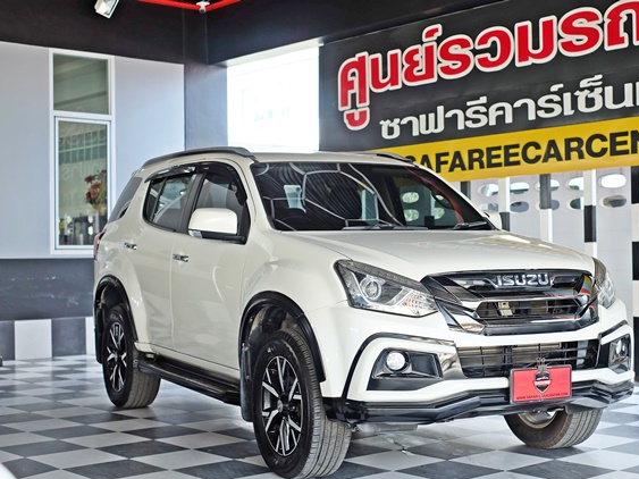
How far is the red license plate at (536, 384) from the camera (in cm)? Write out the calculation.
Endpoints: (509, 386), (571, 381)
Physical span ≈ 28.2 cm
Apparent span = √((571 − 509)² + (386 − 381)²) = 62 px
Focal length ≈ 1070 px
Distance from the camera = focal length × physical span / apparent span = 1070 × 28.2 / 62 = 486.7 cm
